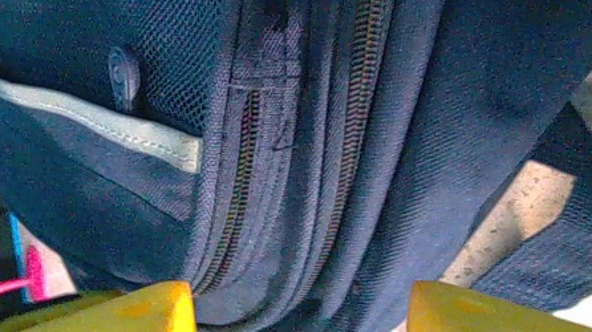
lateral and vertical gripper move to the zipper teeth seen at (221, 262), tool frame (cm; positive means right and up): [-2.1, -2.5]
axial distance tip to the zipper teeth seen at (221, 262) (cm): 3.9
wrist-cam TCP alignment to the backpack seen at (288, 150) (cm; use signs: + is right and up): [-0.3, +0.8]
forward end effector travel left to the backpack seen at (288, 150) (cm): 4.3
